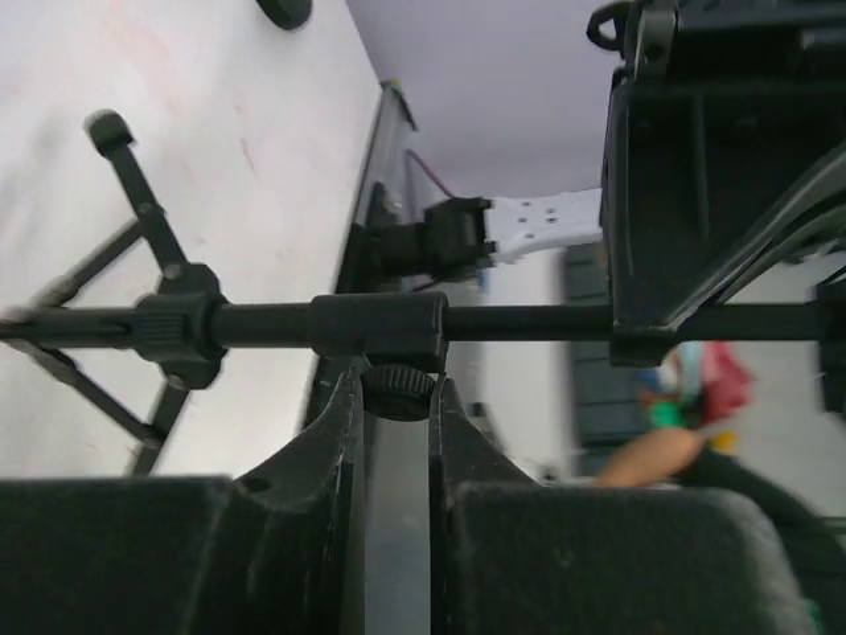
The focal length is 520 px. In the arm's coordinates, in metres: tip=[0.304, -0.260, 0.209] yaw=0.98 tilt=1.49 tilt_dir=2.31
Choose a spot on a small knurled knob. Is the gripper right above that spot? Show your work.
Small knurled knob: at (398, 392)
Where the gripper would land: left of the picture
Gap right in the picture ≈ -0.016 m (as if seen from straight overhead; perspective puts the point's pixel right of the landing spot)
Gap up in the picture ≈ -0.006 m
Picture right, in the arm's axes = (cos(yaw), sin(yaw)) = (cos(0.98), sin(0.98)) = (0.557, 0.830)
Picture up, in the arm's axes = (-sin(yaw), cos(yaw)) = (-0.830, 0.557)
Move = gap right × picture right + gap up × picture up = -0.016 × (0.557, 0.830) + (-0.006) × (-0.830, 0.557) = (-0.004, -0.017) m
New position = tip + move = (0.304, -0.260) + (-0.004, -0.017) = (0.300, -0.277) m
Distance to move = √((-0.004)² + (-0.017)²) = 0.017 m
Lined up (within 0.02 m)? 0.017 < 0.02, so yes
